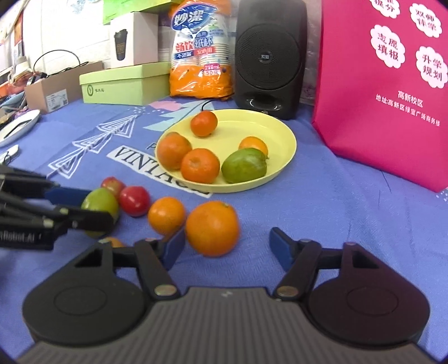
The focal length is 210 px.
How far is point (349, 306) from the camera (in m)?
0.043
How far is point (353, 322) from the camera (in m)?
0.037
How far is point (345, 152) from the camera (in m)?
0.253
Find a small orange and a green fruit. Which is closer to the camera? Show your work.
Small orange: pixel (212, 225), depth ~ 14.6 cm
Green fruit: pixel (246, 165), depth ~ 20.3 cm
Depths: 14.6 < 20.3
Answer: small orange
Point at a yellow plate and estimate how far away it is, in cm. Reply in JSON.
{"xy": [235, 124], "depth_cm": 33.1}
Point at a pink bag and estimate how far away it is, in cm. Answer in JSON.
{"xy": [381, 106], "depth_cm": 21.9}
